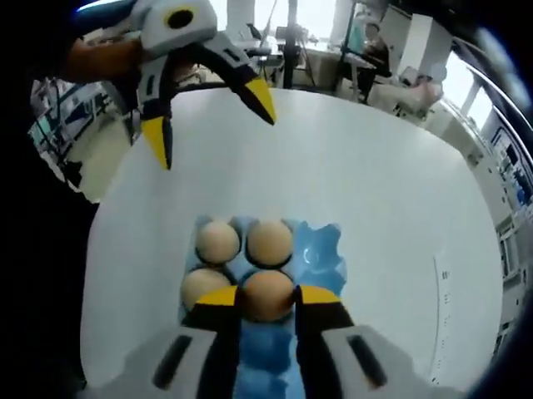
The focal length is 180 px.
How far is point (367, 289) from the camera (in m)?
0.158
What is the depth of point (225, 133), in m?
0.282
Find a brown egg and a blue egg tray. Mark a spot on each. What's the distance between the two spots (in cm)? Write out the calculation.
Brown egg: pixel (269, 244), depth ≈ 13.9 cm
Blue egg tray: pixel (267, 349), depth ≈ 10.3 cm
Offset across the image ≈ 8.2 cm
Depth offset = 13.9 - 10.3 = 3.6 cm
Total distance = sqrt(offset across the image^2 + depth offset^2) = sqrt(8.2^2 + 3.6^2) = 9.0 cm
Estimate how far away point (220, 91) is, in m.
0.391
